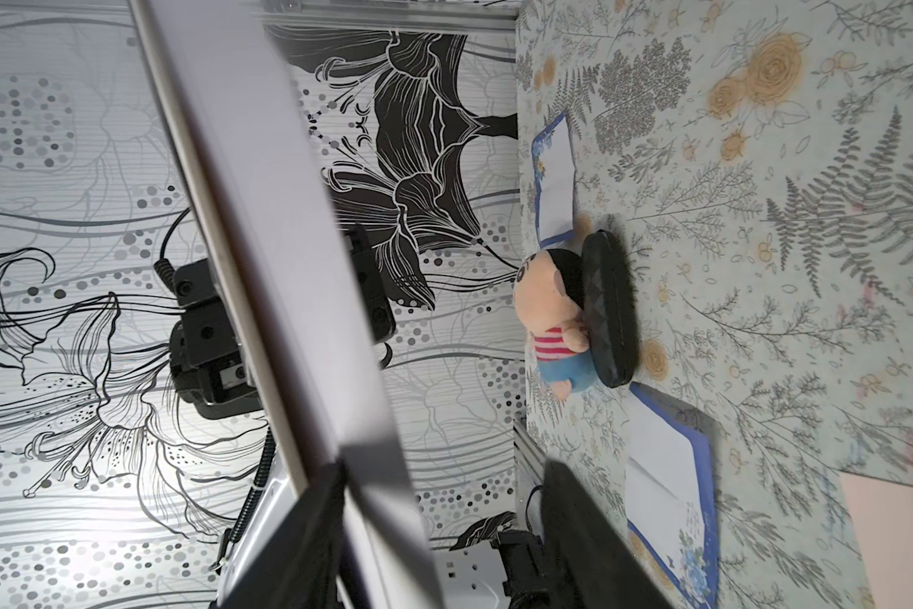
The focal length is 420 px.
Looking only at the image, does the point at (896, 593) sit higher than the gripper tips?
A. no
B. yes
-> A. no
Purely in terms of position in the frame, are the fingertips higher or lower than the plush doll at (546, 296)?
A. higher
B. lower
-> B. lower
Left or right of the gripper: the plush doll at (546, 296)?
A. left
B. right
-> B. right
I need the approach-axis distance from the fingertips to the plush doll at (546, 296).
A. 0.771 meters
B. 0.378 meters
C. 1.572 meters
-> B. 0.378 meters
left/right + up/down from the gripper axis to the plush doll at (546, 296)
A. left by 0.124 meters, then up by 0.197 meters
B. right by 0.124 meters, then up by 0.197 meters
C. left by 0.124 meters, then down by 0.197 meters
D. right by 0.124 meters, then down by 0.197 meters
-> D. right by 0.124 meters, then down by 0.197 meters
